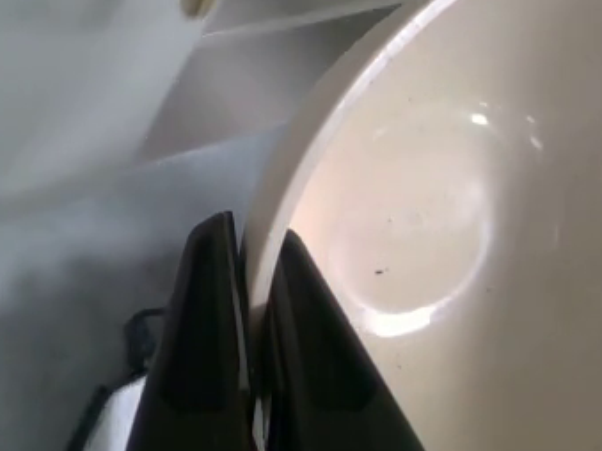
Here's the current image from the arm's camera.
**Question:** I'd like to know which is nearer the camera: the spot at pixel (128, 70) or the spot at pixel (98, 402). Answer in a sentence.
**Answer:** Of the spot at pixel (98, 402) and the spot at pixel (128, 70), the one nearer the lens is the spot at pixel (128, 70).

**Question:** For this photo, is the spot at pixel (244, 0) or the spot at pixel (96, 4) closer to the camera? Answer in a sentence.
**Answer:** Looking at the spot at pixel (244, 0) and the spot at pixel (96, 4), what sits nearer the lens is the spot at pixel (96, 4).

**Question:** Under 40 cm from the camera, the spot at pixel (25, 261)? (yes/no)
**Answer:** no

